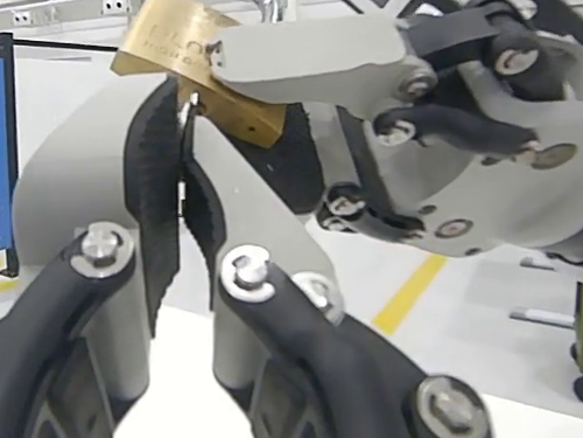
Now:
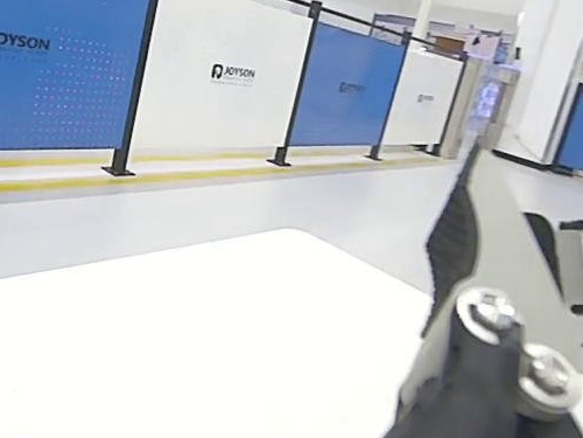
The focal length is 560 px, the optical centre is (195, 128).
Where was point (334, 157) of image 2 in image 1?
hidden
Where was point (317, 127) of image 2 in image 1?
hidden
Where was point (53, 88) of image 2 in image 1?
out of view
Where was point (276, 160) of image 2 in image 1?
hidden
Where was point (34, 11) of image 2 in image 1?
out of view
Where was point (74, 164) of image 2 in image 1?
out of view
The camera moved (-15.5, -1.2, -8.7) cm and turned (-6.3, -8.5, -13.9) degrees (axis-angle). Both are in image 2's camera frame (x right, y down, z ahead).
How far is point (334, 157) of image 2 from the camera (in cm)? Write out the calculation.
Match in image 1: hidden, so can't triangulate
Depth by eye ~ 452.1 cm
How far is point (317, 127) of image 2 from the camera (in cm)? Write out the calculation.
Match in image 1: hidden, so can't triangulate
Depth by eye ~ 416.1 cm
